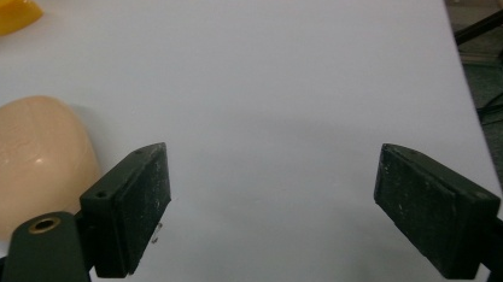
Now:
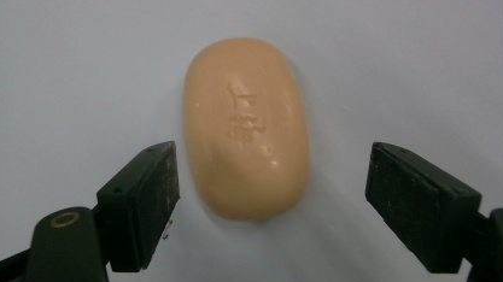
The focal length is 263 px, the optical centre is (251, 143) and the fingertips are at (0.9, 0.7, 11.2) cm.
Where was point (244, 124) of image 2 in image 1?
[10, 147]
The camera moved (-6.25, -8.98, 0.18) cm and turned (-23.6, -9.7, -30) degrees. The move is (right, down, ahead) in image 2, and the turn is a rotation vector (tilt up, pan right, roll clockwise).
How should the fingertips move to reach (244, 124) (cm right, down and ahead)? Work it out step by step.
Match in image 1: (10, 147)
Lens distortion: small
With the camera's turn undone = (10, 147) rotated by (23.6, 9.7, 30) degrees = (106, -76)
Disparity in y = -76 - 124 = -200 px
Pixels from centre = -76 - 143 = -219 px
Depth = (focal length * move down - pixels from centre * move ahead) / disparity = (263 * (-8.98) - (-219) * 0.18) / (-200) = (-2361.74 - (-39.42)) / (-200) = -2322.32 / (-200) = 11.6 cm
Right of the camera = (x - centre x) * depth / focal length = (244 - 251) * 11.6 / 263 = -0.3 cm
Down from the camera = (y - centre y) * depth / focal length = (124 - 143) * 11.6 / 263 = -0.8 cm
Offset = (right, down, depth) - fingertips = (-0.3, -0.8, 11.6) - (0.9, 0.7, 11.2) = (-1.2, -1.5, 0.4) cm
Between the fingers? maybe
